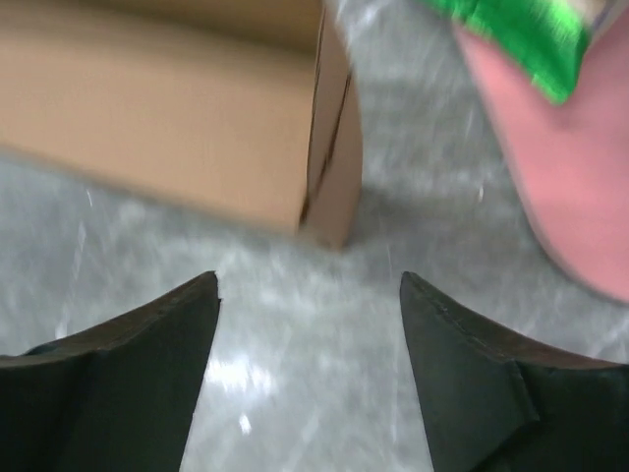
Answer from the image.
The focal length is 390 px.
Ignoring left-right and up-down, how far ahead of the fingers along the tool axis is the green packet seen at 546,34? 6.7 inches
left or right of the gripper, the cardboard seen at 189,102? left
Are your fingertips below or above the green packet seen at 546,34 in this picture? below
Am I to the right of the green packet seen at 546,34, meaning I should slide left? no
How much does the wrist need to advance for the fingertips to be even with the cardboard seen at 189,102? 2.1 inches
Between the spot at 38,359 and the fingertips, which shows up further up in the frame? the fingertips
